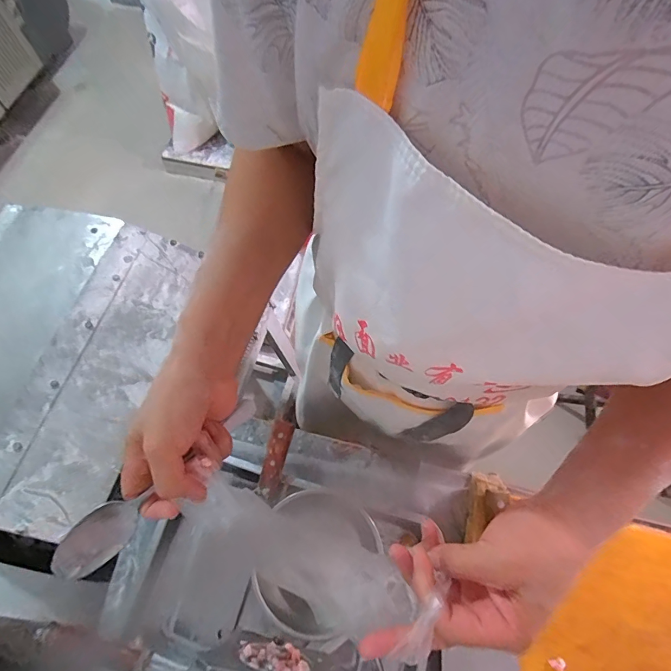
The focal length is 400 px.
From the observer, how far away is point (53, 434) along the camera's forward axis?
0.598 metres

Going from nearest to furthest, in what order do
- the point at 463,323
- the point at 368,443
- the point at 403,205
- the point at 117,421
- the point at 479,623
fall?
the point at 403,205 → the point at 463,323 → the point at 479,623 → the point at 117,421 → the point at 368,443

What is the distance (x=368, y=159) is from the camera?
0.224 m

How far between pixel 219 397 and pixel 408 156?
25.5cm

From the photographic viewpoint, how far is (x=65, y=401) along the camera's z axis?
61.8 centimetres

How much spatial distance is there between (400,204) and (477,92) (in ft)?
0.196

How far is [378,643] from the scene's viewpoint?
11.84 inches

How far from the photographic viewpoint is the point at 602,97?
14.2cm

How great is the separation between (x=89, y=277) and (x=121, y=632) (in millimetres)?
538

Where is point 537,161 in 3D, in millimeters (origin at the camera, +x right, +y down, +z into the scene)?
(85, -73, 171)

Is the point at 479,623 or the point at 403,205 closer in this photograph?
the point at 403,205

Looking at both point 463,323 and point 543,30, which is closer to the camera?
point 543,30

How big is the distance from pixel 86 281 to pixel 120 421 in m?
0.250

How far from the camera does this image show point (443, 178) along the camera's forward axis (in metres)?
0.183

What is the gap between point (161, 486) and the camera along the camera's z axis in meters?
0.313

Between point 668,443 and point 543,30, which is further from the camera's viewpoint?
point 668,443

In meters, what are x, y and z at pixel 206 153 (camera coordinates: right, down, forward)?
(-0.673, -0.949, 2.099)

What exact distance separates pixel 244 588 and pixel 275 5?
2.164ft

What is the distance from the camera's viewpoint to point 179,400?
326 millimetres

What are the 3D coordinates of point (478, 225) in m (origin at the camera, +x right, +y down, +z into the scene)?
(0.065, -0.050, 0.185)

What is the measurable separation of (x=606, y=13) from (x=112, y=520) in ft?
1.419

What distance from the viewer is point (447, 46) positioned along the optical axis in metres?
0.164

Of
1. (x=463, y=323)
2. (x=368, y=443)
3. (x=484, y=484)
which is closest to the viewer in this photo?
(x=463, y=323)
